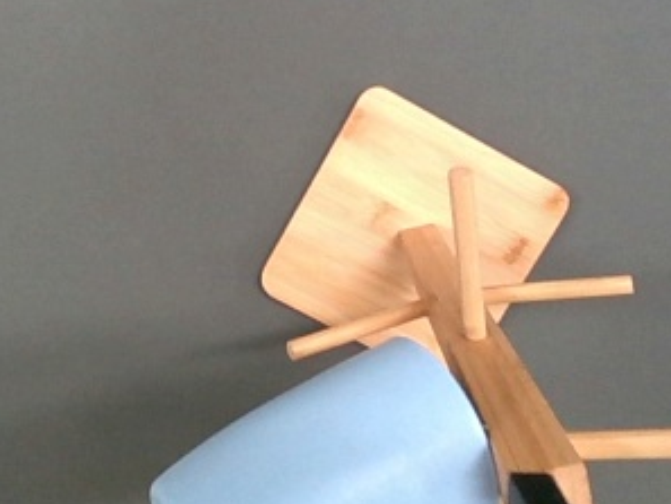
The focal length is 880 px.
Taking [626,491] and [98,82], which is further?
[626,491]

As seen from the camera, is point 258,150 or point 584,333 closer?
point 258,150

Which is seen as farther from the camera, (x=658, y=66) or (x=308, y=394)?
(x=658, y=66)

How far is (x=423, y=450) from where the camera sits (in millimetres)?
302

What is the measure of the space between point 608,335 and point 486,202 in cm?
13.5

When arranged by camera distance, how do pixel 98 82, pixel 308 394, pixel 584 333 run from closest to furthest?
pixel 308 394 < pixel 98 82 < pixel 584 333

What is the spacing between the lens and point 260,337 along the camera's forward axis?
0.62m

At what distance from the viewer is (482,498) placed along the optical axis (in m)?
0.31

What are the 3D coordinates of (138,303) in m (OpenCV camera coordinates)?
(-0.139, 0.036, 0.612)

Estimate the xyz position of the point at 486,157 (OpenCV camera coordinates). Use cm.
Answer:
(10.1, -6.5, 59.1)

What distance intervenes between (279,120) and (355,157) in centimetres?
5.7

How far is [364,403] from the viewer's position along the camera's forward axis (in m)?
0.31

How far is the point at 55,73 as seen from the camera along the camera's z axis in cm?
57.2

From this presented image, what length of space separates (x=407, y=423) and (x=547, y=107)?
1.145ft

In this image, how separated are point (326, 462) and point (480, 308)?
12.3 cm

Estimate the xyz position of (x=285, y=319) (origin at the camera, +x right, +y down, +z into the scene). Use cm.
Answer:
(-3.6, 4.7, 62.0)

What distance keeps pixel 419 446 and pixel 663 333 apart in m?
0.39

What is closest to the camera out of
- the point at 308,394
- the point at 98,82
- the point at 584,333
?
the point at 308,394

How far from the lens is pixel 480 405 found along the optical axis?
1.098ft

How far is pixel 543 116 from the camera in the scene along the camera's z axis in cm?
59.5

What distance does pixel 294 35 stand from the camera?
574 mm

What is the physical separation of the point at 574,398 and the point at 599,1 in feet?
0.92

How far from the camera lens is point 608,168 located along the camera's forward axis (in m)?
0.60
